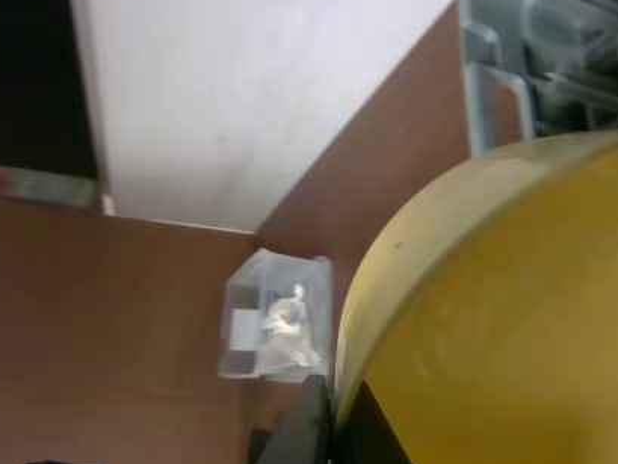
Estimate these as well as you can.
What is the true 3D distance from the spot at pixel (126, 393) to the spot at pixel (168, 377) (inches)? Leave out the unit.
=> 3.8
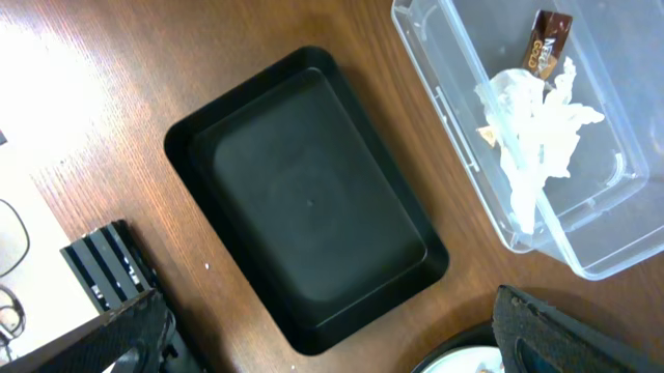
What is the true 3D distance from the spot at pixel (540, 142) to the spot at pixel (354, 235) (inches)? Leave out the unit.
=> 8.6
